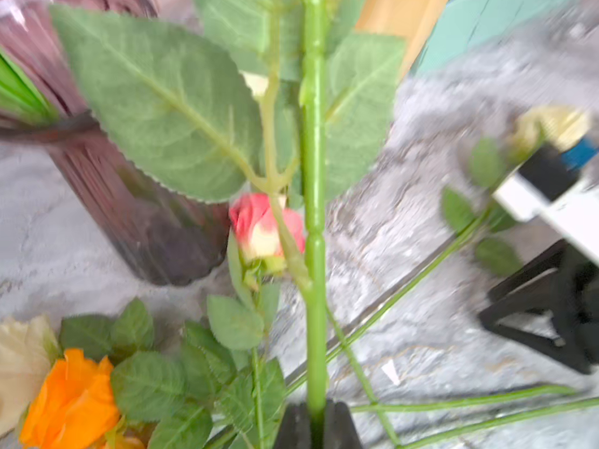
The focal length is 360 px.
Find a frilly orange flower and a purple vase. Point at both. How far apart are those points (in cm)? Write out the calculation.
Frilly orange flower: pixel (71, 415), depth ~ 23.1 cm
Purple vase: pixel (165, 231), depth ~ 26.3 cm
Offset across the image ~ 11.8 cm
Depth offset = 26.3 - 23.1 = 3.2 cm
Straight-line distance = sqrt(offset across the image**2 + depth offset**2) = sqrt(11.8**2 + 3.2**2) = 12.2 cm
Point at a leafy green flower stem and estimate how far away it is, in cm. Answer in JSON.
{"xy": [596, 401], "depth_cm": 29.4}
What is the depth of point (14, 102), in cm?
16.2
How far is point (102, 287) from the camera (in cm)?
32.6
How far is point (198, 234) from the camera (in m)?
0.284
